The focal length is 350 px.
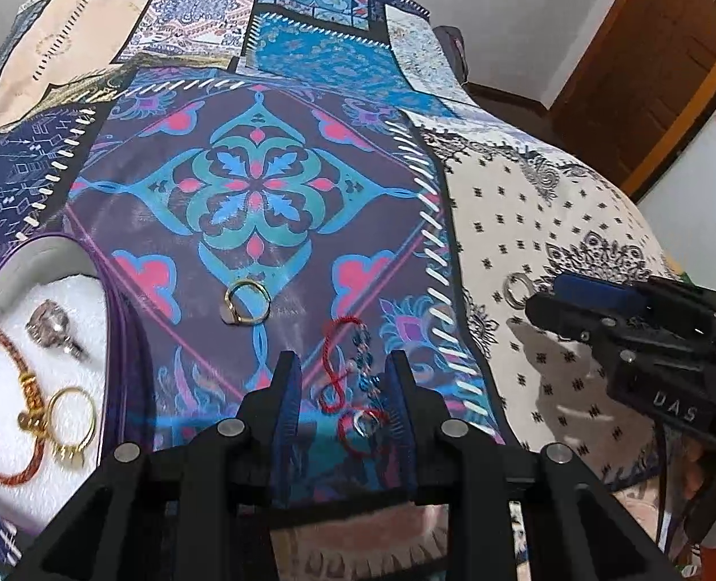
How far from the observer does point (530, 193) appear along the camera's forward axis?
9.06 inches

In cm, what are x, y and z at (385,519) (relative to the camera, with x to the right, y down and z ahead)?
(1.1, 8.5, 11.0)

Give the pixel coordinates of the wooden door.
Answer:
(658,38)

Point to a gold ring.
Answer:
[247, 301]

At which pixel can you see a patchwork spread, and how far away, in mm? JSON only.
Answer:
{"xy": [253, 186], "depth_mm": 152}

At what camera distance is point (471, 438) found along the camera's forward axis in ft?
0.242

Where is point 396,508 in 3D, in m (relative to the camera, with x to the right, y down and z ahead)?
(0.015, 0.082, 0.113)

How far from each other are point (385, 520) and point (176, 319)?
0.362 ft

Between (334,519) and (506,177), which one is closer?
(334,519)

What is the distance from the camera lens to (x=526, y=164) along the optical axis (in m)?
0.249

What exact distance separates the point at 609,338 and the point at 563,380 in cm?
5.6

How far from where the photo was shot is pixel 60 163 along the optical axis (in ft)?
0.405

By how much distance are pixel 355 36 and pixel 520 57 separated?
5.112 ft

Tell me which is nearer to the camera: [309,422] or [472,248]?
[309,422]

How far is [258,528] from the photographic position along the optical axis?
0.307 ft

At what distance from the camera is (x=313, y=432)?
0.400 ft

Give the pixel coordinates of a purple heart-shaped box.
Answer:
[10,357]

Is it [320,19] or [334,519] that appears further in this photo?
[320,19]

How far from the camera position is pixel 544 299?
0.522ft

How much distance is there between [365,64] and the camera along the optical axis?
0.420 metres

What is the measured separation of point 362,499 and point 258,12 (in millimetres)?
569
